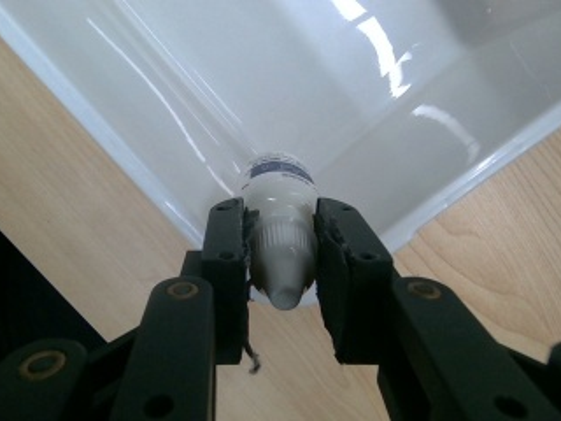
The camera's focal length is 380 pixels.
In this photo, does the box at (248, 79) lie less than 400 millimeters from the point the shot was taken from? Yes.
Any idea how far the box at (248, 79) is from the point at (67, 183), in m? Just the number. 0.139
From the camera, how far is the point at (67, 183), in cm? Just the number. 24.6
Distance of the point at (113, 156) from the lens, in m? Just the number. 0.116
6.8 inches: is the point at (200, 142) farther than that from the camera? Yes.
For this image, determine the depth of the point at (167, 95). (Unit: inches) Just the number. 9.0
